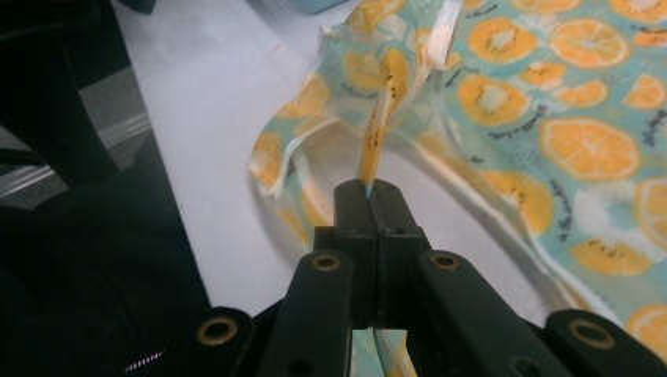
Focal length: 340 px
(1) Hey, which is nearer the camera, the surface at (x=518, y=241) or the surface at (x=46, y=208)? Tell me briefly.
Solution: Pretty sure it's the surface at (x=518, y=241).
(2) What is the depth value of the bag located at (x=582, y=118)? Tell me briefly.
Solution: It's about 8.2 inches away.
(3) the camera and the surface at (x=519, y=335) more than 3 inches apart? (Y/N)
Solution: N
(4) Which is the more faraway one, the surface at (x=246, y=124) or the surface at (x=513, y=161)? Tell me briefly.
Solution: The surface at (x=246, y=124) lies farther out.
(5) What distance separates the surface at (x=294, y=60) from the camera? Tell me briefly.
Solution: The depth is 11.2 inches.
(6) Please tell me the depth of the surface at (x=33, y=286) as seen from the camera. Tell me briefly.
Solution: 8.8 inches or so.
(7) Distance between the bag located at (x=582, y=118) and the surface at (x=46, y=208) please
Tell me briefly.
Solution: Roughly 16.1 inches.
